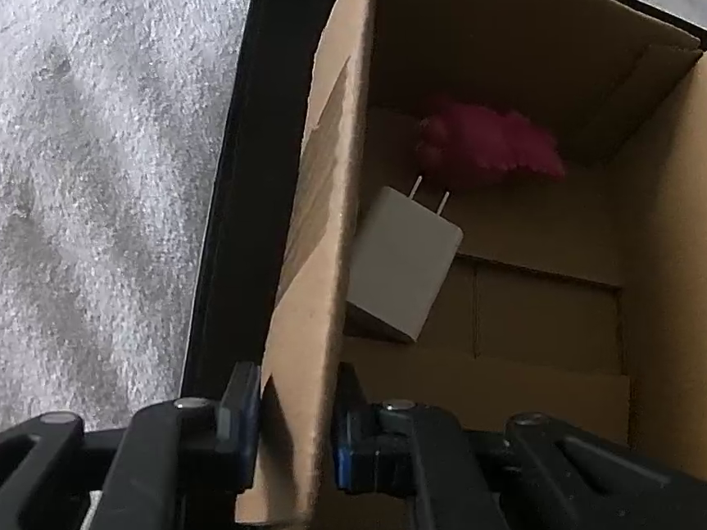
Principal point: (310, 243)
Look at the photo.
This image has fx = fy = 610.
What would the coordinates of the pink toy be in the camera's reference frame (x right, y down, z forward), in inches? (2.7, -1.3, 9.4)
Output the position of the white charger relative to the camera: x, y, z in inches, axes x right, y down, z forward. (1.5, 0.2, 8.7)
